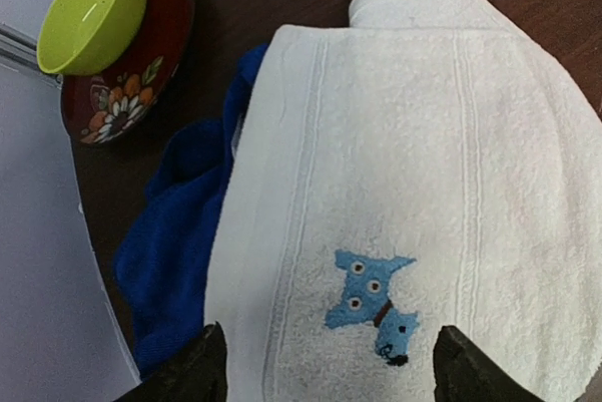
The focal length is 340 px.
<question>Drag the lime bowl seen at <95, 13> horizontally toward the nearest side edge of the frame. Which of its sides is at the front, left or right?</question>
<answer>left</answer>
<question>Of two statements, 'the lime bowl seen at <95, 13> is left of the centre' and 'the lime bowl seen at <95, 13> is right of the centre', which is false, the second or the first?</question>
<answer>the second</answer>
